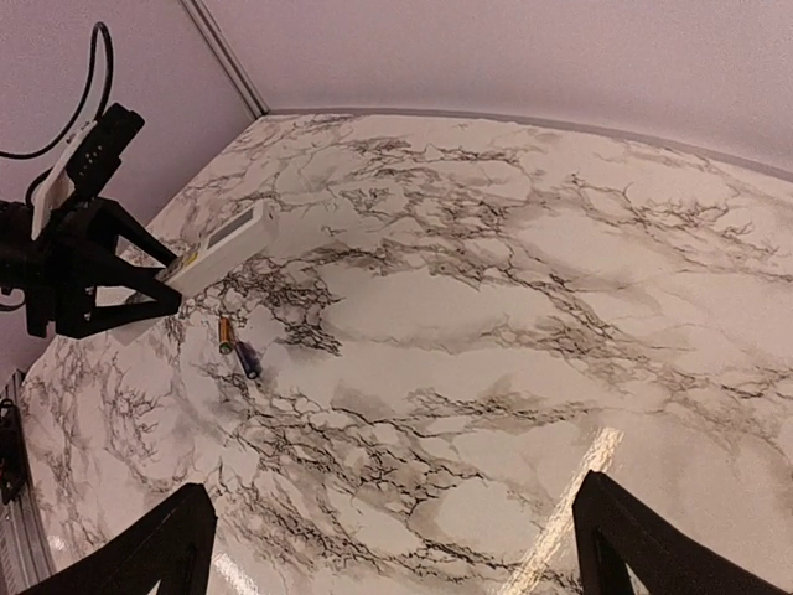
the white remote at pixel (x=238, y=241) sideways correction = Left by 3.7 inches.
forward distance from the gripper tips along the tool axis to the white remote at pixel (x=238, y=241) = 7.1 inches.
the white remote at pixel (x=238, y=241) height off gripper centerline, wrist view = Up by 0.2 inches.
